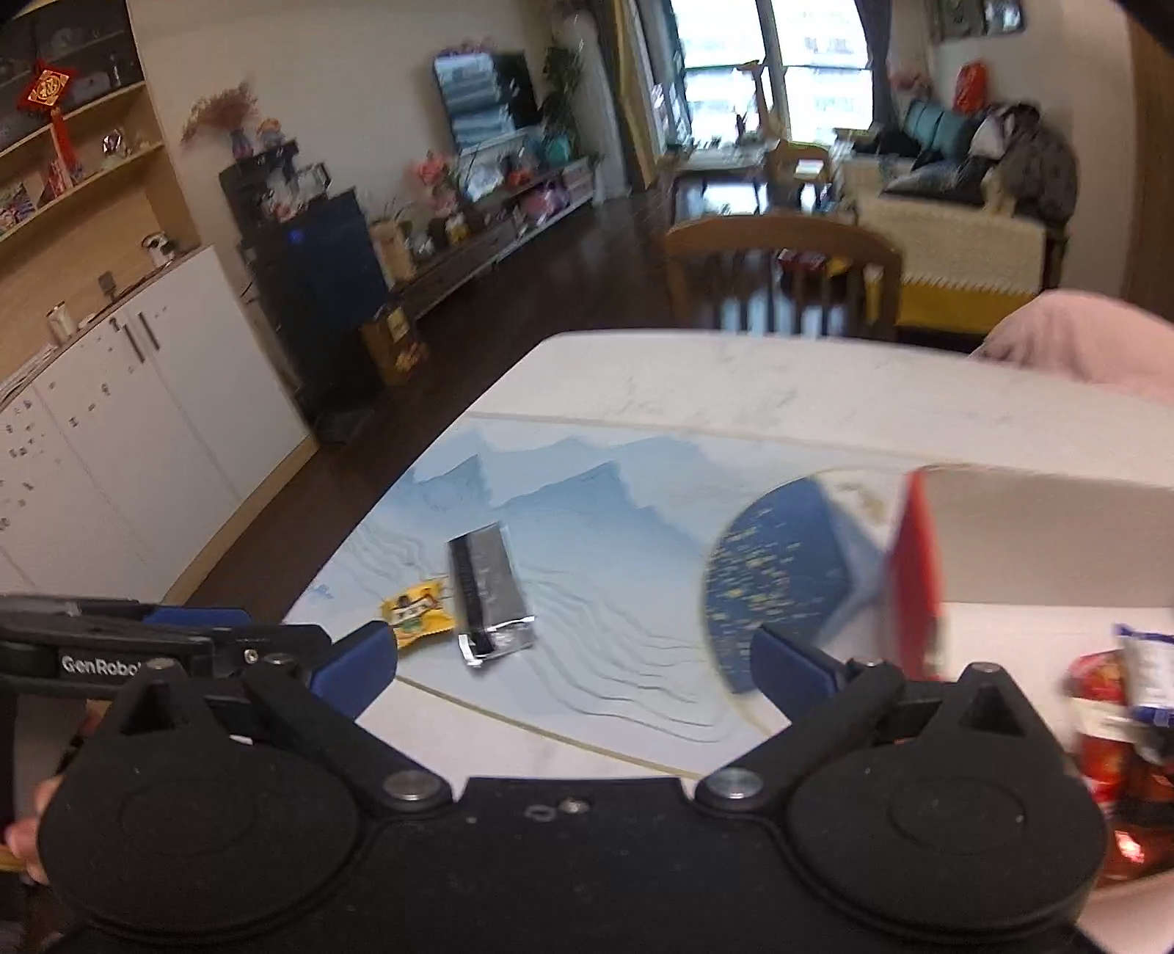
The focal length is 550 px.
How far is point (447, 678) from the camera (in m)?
0.346
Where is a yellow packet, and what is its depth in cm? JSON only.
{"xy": [417, 614], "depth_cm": 36.2}
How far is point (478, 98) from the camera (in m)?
2.924
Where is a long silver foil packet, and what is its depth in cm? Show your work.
Location: (495, 621)
Edge pixels: (454, 607), (517, 584)
Size in the image = √((517 - 454)² + (607 - 584)²) = 67 px
Actual size ≈ 4.6 cm
Distance = focal length · actual size / size in the image = 550 · 4.6 / 67 = 37.8 cm
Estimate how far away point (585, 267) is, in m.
2.993
